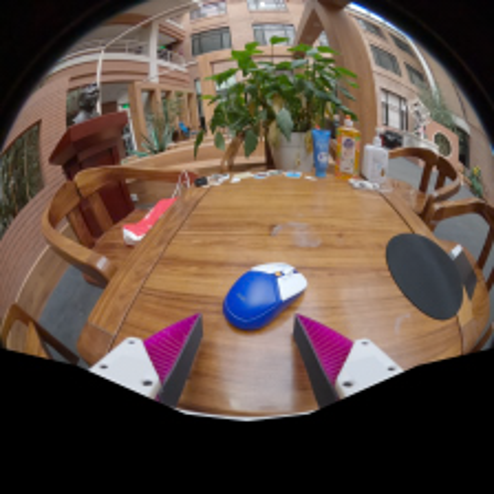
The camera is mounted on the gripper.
Estimate depth: the mouse.
Answer: About 204 millimetres.
the mouse how wide
Answer: 60 millimetres wide.
